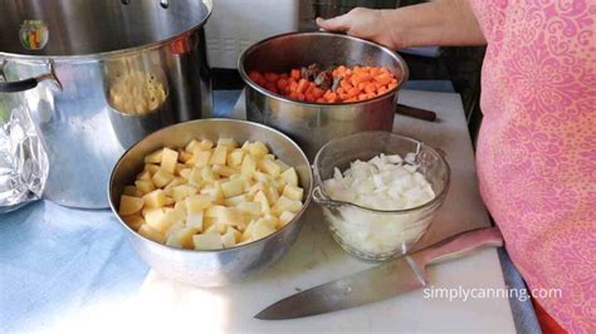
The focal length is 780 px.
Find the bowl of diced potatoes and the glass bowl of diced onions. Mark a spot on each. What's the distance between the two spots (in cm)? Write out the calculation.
Bowl of diced potatoes: pixel (211, 200), depth ≈ 94.7 cm
Glass bowl of diced onions: pixel (379, 191), depth ≈ 97.5 cm
Offset across the image ≈ 20.5 cm
Depth offset = 97.5 - 94.7 = 2.8 cm
Total distance = √(offset across the image² + depth offset²) = √(20.5² + 2.8²) = 20.7 cm
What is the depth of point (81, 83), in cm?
93.8
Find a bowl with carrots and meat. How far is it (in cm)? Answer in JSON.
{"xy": [321, 86], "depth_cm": 111.4}
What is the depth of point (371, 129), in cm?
105.5
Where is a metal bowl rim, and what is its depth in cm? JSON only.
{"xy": [213, 251], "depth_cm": 85.6}
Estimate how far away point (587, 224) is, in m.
0.867
